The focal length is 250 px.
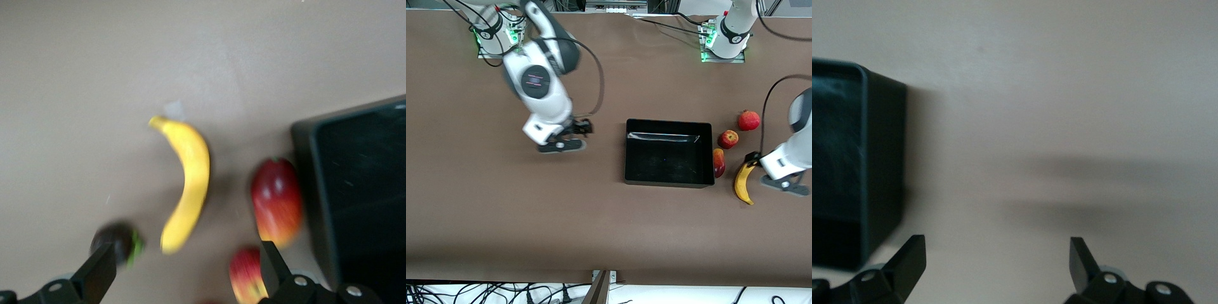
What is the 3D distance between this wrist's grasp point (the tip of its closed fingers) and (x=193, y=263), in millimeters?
244

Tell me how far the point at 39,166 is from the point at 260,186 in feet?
1.04

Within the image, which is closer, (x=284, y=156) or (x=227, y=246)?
(x=284, y=156)

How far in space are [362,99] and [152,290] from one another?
0.42 metres

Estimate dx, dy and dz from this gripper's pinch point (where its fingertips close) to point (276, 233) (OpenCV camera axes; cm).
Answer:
(10.3, 4.0, 15.3)

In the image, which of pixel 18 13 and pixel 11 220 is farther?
pixel 11 220

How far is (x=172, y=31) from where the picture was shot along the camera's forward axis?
1.039 ft

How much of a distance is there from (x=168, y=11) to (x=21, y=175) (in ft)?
1.03

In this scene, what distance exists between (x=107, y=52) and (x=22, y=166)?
0.21m

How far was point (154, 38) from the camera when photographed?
31.9 centimetres

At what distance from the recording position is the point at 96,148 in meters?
0.35

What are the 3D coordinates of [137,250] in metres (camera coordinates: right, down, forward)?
(-0.097, 0.138, 0.355)

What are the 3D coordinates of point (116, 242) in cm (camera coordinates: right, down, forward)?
(-11.8, 11.8, 32.7)

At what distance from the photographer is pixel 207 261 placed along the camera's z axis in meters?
0.38

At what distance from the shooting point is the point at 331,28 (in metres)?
0.31

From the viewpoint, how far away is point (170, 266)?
15.16 inches

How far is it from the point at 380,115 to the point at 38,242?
21.17 inches

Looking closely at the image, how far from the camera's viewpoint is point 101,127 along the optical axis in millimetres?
344

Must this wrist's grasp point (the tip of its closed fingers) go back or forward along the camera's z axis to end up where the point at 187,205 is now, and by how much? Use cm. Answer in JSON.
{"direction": "forward", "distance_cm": 15.9}

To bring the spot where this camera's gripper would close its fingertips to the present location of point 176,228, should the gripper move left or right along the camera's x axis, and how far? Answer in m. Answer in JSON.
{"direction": "left", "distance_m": 0.028}

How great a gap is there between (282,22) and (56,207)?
0.41 m

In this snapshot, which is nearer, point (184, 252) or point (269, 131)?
point (269, 131)

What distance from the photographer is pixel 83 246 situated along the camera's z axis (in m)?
0.38

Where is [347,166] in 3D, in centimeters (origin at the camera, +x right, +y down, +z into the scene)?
(20.1, 1.7, 34.4)

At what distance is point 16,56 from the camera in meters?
0.33
